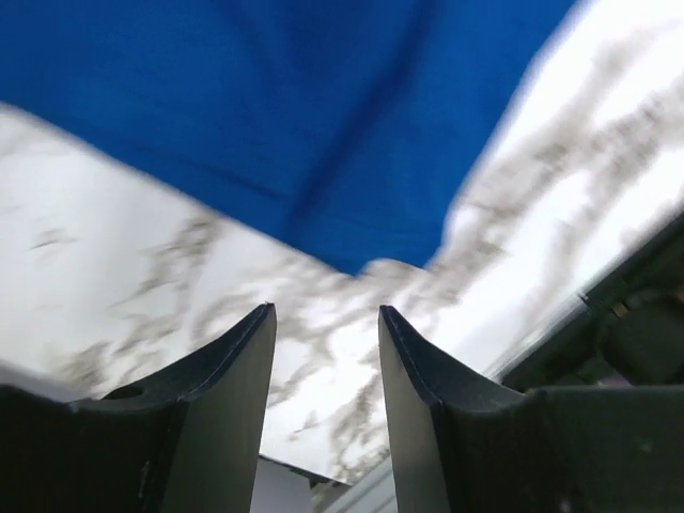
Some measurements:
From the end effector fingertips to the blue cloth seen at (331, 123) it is 92 millimetres.
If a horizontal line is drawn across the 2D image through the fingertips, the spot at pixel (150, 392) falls below it.
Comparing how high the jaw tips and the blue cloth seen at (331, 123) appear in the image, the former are lower.
